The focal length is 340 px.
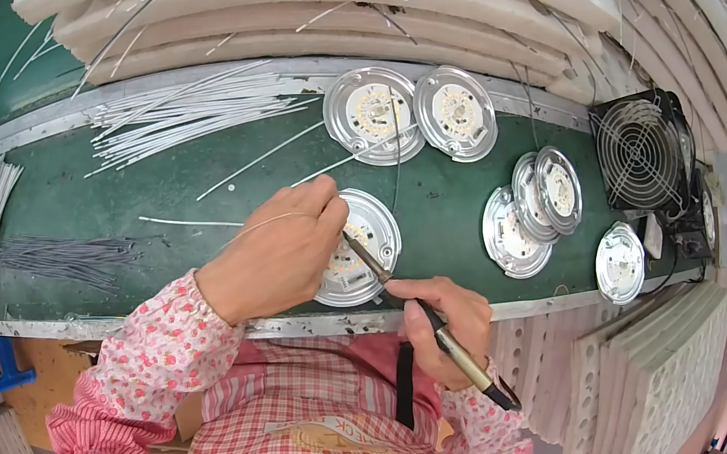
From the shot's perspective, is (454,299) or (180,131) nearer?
(454,299)

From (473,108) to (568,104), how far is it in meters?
0.180

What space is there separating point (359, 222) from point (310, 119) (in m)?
0.110

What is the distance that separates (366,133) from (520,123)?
0.203 m

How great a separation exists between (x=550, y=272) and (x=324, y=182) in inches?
11.51

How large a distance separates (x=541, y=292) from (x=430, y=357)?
0.212 meters

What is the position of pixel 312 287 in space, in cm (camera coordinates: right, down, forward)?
(-4.0, 4.7, 25.7)

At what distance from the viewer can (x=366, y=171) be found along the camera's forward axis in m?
0.322

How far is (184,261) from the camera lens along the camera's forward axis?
0.921 feet

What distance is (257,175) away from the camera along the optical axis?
29.8 centimetres

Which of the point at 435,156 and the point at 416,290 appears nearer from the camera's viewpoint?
the point at 416,290

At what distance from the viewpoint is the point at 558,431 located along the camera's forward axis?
61.7cm

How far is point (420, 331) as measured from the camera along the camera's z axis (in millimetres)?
237

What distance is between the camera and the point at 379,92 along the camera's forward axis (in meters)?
0.322

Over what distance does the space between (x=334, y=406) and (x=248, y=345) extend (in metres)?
0.143

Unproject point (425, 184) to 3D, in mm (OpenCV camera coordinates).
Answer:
(63, -43, 335)

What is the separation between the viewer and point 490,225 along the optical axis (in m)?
0.344

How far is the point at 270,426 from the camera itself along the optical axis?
0.250m

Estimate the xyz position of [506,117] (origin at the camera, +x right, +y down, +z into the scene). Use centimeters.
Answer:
(17.3, -13.6, 36.3)

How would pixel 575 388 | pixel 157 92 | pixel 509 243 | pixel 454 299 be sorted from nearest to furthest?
pixel 454 299
pixel 157 92
pixel 509 243
pixel 575 388

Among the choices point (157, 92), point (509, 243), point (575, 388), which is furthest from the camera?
point (575, 388)

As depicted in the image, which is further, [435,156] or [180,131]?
[435,156]

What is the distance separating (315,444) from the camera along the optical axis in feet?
0.707
